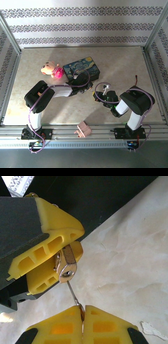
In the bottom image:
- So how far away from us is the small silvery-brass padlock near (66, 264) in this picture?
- From where the picture was taken, the small silvery-brass padlock near (66, 264) is about 9.7 cm away.
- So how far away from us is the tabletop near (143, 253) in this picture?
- From where the picture was taken, the tabletop near (143, 253) is about 11.1 cm away.
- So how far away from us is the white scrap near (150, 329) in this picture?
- From where the picture was taken, the white scrap near (150, 329) is about 8.8 cm away.
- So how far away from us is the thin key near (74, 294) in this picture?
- From where the picture was taken, the thin key near (74, 294) is about 15.7 cm away.
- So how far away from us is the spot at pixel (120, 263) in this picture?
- From where the picture was taken, the spot at pixel (120, 263) is about 12.4 cm away.
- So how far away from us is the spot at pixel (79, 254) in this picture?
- From where the picture was taken, the spot at pixel (79, 254) is about 13.1 cm away.
